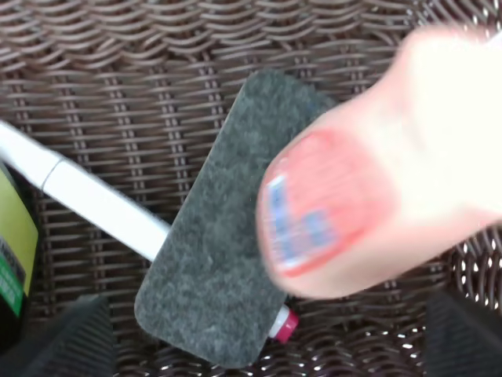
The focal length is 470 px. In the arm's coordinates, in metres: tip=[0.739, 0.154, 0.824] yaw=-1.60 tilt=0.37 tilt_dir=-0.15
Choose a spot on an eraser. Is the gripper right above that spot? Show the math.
Eraser: pixel (228, 228)
Going straight down, the gripper lands at: (257, 267)
Offset right in the picture ~ -0.010 m
Offset up in the picture ~ 0.015 m
Picture right, in the arm's axes = (cos(yaw), sin(yaw)) = (cos(-1.60), sin(-1.60)) = (-0.029, -1.000)
Picture up, in the arm's axes = (-sin(yaw), cos(yaw)) = (1.000, -0.029)
Move = offset right * picture right + offset up * picture up = -0.010 * (-0.029, -1.000) + 0.015 * (1.000, -0.029) = (0.015, 0.010) m
New position = tip + move = (0.739, 0.154) + (0.015, 0.010) = (0.754, 0.164) m
Length of the move = sqrt(0.015**2 + 0.010**2) = 0.018 m
Lined up (within 0.02 m)? 0.018 < 0.02, so yes
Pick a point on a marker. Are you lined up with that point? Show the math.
Marker: pixel (95, 197)
Going straight down, the gripper lands at: (257, 267)
Offset right in the picture ~ -0.064 m
Offset up in the picture ~ 0.026 m
Picture right, in the arm's axes = (cos(yaw), sin(yaw)) = (cos(-1.60), sin(-1.60)) = (-0.029, -1.000)
Picture up, in the arm's axes = (-sin(yaw), cos(yaw)) = (1.000, -0.029)
Move = offset right * picture right + offset up * picture up = -0.064 * (-0.029, -1.000) + 0.026 * (1.000, -0.029) = (0.028, 0.063) m
New position = tip + move = (0.739, 0.154) + (0.028, 0.063) = (0.767, 0.217) m
Length of the move = sqrt(0.028**2 + 0.063**2) = 0.069 m
Lined up (within 0.02 m)? 0.069 >= 0.02, so no
